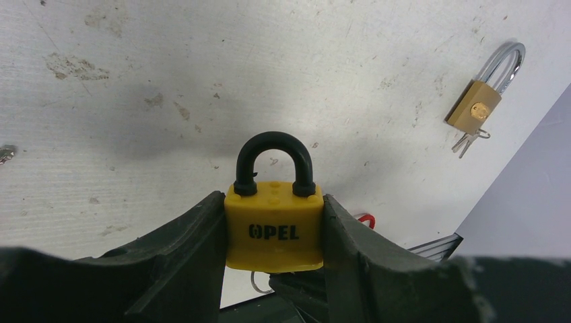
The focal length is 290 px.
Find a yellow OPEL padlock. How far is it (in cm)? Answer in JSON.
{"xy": [274, 208], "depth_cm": 12.0}
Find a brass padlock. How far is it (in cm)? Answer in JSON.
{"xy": [481, 100], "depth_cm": 30.4}
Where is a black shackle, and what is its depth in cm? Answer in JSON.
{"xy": [268, 140], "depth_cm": 12.0}
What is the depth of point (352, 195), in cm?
30.5
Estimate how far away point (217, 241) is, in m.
0.114
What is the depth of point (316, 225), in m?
0.124
